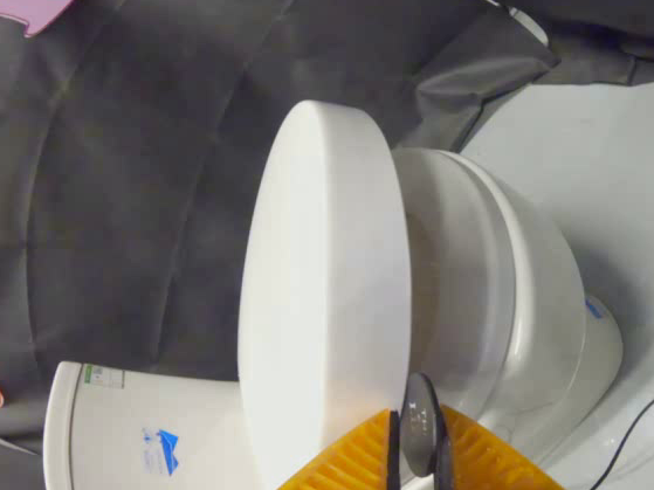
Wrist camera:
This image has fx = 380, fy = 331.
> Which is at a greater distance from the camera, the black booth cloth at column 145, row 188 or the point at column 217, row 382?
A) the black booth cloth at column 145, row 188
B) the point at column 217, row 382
A
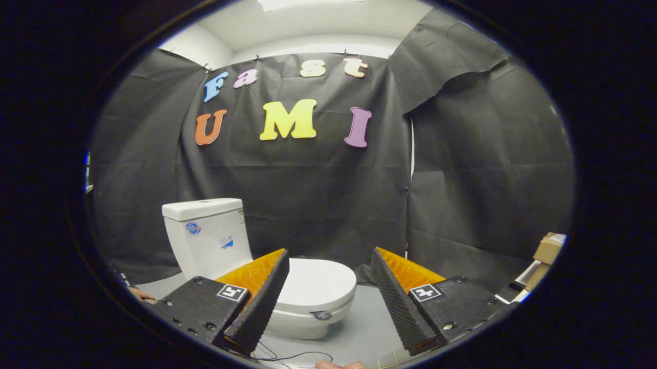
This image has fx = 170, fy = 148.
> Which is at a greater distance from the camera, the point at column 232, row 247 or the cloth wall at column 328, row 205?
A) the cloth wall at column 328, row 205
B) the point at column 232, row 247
A
